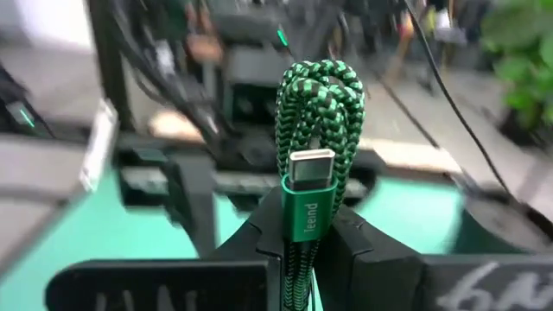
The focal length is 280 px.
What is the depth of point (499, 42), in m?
0.272
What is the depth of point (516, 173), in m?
2.241
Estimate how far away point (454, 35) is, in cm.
358.6
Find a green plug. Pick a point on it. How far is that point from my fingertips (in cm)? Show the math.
Where the fingertips would meet: at (302, 202), depth ~ 10.9 cm
Green plug: at (308, 168), depth ~ 6.7 cm
Ahead = object depth - fingertip depth = 6.7 - 10.9 = -4.2 cm
Right of the fingertips ~ -0.3 cm
Down from the fingertips ~ -1.5 cm
Straight-line distance = sqrt(ahead**2 + right**2 + down**2) = sqrt((-4.2)**2 + (-0.3)**2 + (-1.5)**2) = 4.5 cm
